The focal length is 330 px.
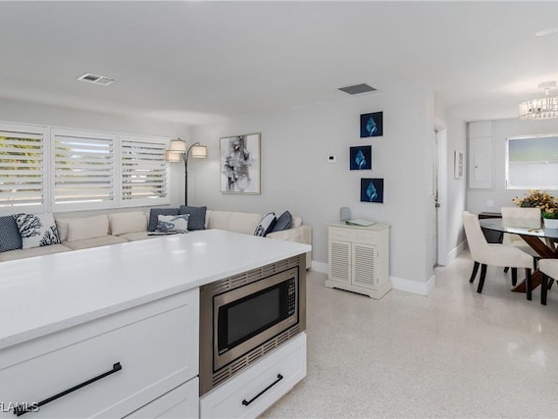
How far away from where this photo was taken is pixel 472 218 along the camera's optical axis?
3.87 m

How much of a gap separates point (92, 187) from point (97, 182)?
0.13m

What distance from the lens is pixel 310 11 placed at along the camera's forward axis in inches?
84.4

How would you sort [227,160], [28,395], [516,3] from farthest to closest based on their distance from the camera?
[227,160] > [516,3] > [28,395]

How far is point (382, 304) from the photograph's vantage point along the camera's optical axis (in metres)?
3.56

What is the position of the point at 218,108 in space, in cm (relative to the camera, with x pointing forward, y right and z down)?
(500, -92, -153)

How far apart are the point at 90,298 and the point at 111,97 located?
157 inches

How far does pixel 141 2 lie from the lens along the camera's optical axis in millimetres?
2076

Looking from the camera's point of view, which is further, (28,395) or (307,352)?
(307,352)

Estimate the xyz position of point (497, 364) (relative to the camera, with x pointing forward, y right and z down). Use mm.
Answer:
(2352, 1582, 1120)

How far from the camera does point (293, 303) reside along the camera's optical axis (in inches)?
77.1

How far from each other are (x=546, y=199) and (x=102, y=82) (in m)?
6.50

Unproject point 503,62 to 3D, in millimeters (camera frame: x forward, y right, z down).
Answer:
(3001, 2074, -1358)

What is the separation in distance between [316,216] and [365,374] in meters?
2.74

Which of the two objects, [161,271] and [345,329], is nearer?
[161,271]

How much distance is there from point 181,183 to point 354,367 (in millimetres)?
5145

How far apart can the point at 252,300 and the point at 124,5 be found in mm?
2002

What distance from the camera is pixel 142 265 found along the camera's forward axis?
160cm

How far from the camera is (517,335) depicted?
2798 millimetres

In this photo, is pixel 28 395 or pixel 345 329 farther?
pixel 345 329

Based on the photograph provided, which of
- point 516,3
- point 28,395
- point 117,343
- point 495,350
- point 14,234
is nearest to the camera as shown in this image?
point 28,395

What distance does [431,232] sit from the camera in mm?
4196

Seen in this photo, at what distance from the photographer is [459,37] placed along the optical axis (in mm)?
2502
